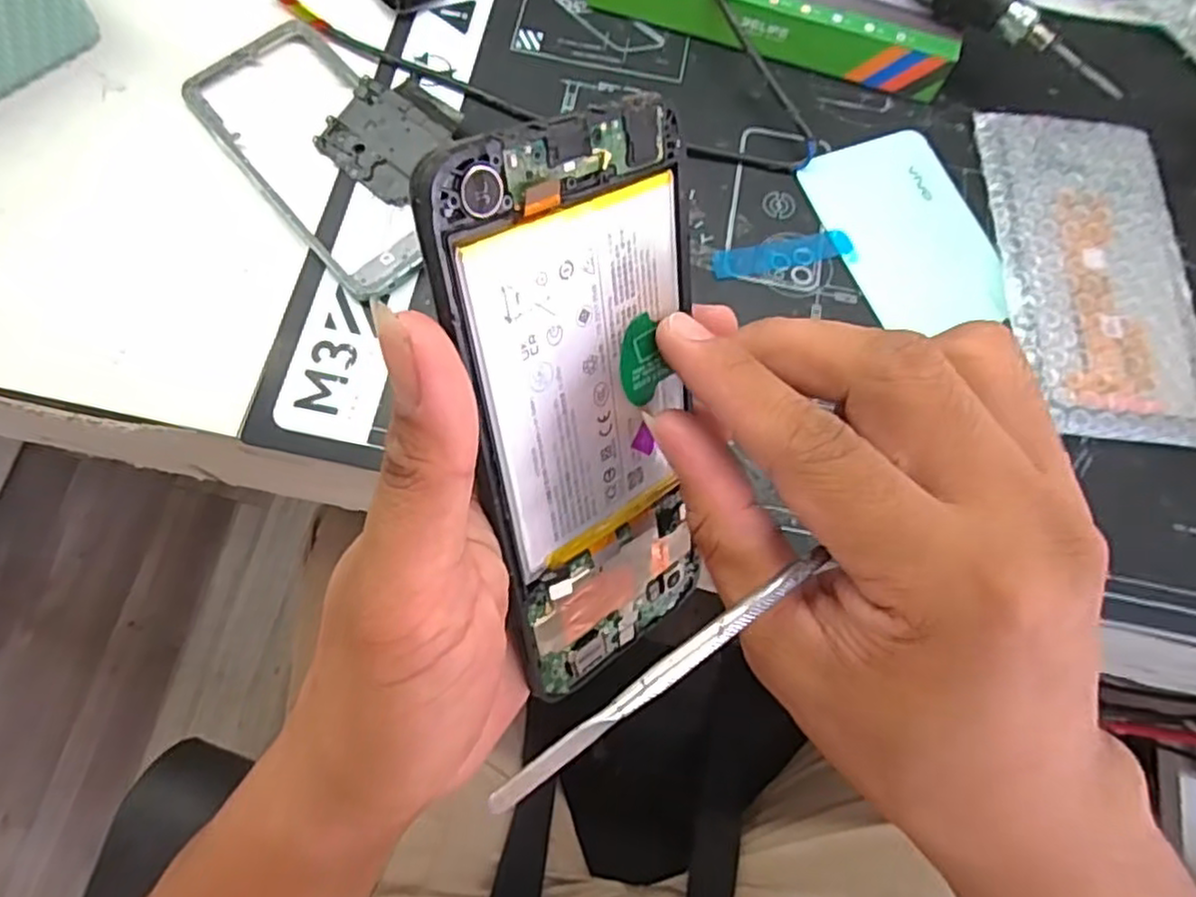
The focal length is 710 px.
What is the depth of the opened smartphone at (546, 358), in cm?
19.0
